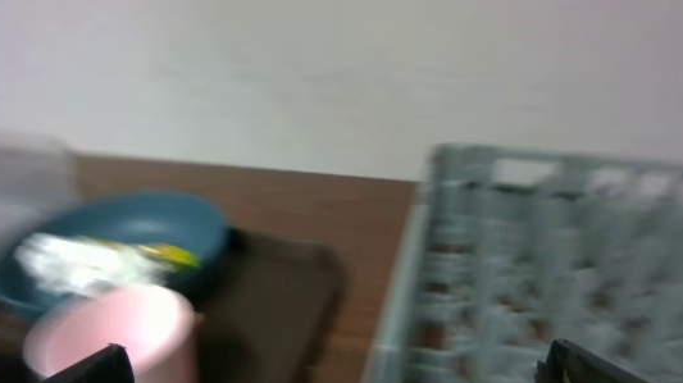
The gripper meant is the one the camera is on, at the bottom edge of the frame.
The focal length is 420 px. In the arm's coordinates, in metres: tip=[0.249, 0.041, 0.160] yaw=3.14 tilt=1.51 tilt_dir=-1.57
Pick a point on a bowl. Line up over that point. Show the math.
Bowl: pixel (158, 217)
Spot straight below the gripper: below the image
Error right in the image ≈ -0.198 m
Error up in the image ≈ 0.345 m
Image right, in the arm's axes = (cos(yaw), sin(yaw)) = (cos(3.14), sin(3.14)) = (-1.000, 0.002)
Image up, in the arm's axes = (-sin(yaw), cos(yaw)) = (-0.002, -1.000)
Move = error right × image right + error up × image up = -0.198 × (-1.000, 0.002) + 0.345 × (-0.002, -1.000) = (0.197, -0.345) m
Target = tip + move = (0.249, 0.041) + (0.197, -0.345) = (0.446, -0.304) m
Distance to move = √(0.197² + (-0.345)²) = 0.397 m
Lined up before the move (within 0.02 m)? 0.397 ≥ 0.02, so no
